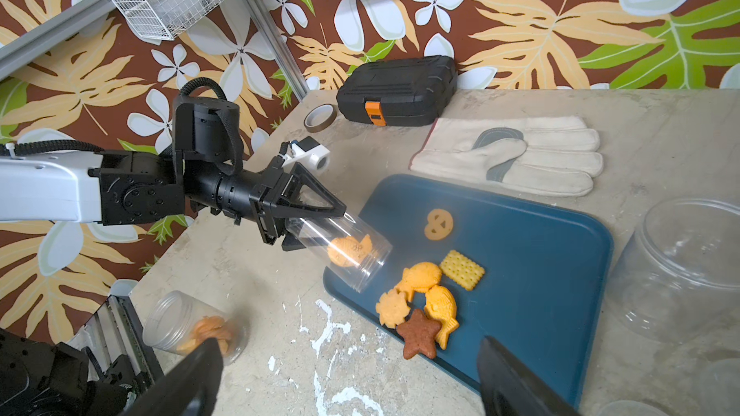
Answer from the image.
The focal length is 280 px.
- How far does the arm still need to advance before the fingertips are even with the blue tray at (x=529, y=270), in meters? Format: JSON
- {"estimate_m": 0.186}
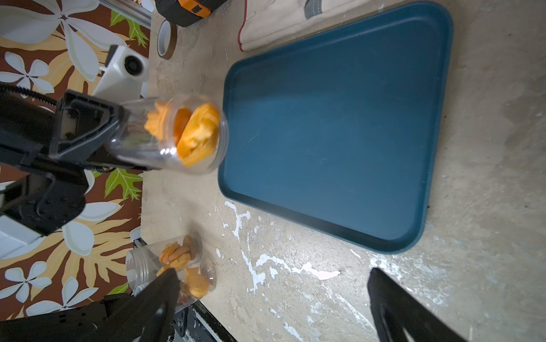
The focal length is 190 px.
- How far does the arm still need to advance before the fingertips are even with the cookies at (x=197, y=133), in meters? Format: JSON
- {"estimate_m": 0.086}
